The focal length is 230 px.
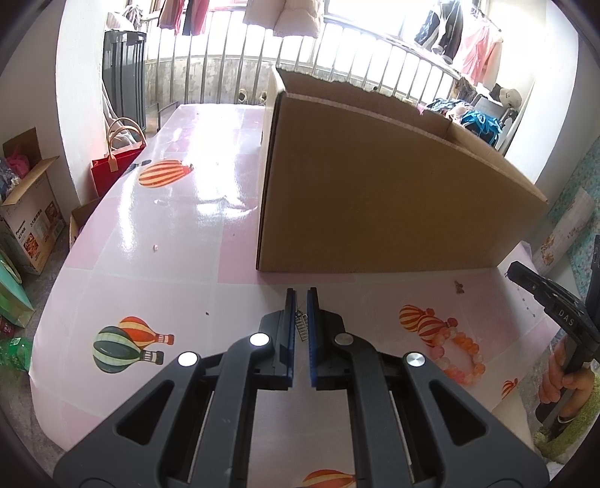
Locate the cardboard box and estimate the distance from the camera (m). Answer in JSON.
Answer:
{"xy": [375, 210], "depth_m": 0.125}

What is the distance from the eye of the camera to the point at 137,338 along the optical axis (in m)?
0.102

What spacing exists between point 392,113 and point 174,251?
12.55 inches

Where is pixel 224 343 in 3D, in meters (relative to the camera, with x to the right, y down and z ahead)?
(-0.043, 0.059, 0.117)

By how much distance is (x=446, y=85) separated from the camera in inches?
60.66

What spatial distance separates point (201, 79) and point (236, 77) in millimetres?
301

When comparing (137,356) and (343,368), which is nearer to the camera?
(343,368)

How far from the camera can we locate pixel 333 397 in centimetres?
10.6

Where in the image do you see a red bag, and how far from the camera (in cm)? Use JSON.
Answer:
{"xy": [113, 169], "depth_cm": 62.8}

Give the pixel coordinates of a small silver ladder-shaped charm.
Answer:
(302,327)

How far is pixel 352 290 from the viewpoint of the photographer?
0.161 m

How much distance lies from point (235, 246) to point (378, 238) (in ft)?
0.336

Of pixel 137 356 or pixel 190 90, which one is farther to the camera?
pixel 190 90

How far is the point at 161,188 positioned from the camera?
7.87 inches

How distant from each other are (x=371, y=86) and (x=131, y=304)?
2.168 m

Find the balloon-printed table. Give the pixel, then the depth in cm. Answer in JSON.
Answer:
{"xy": [169, 270], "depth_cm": 14.1}

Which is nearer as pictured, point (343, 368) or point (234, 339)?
point (343, 368)

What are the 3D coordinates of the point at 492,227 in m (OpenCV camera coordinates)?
(0.169, -0.011, 0.150)

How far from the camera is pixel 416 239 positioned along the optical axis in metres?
0.149

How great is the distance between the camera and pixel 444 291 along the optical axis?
0.177 m

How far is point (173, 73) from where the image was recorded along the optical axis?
132.7cm
